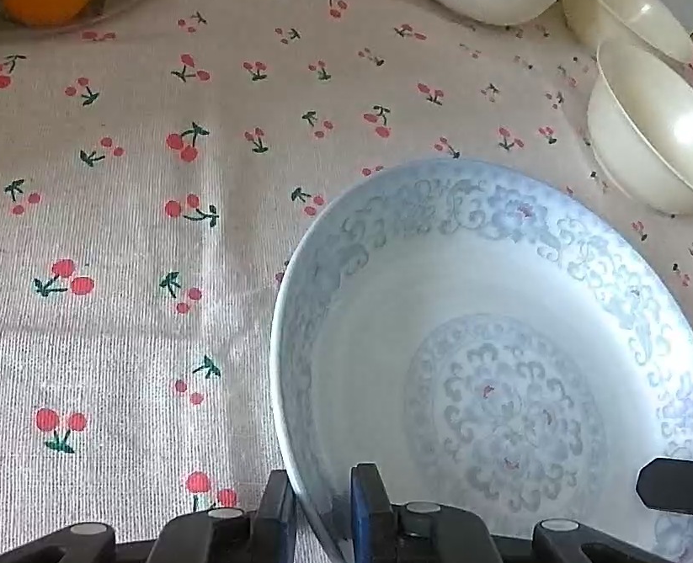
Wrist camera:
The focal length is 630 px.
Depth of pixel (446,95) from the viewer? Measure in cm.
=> 28.8 cm.
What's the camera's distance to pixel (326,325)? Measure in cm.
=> 18.5 cm.
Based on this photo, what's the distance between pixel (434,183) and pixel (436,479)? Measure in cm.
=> 9.9 cm.
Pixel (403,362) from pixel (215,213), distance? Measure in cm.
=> 7.7 cm.
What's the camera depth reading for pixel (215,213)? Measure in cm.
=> 20.1 cm.
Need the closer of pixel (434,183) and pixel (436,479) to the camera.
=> Pixel (436,479).
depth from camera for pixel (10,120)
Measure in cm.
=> 18.8 cm.
